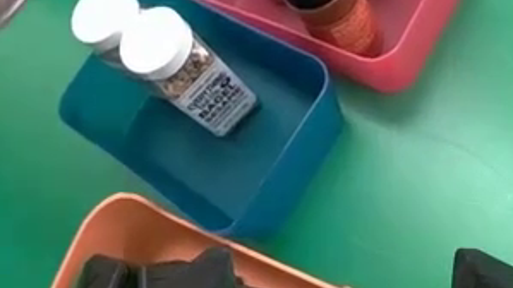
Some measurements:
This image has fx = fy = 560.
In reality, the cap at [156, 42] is 4.4 centimeters wide.
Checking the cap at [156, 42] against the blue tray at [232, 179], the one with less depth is the cap.
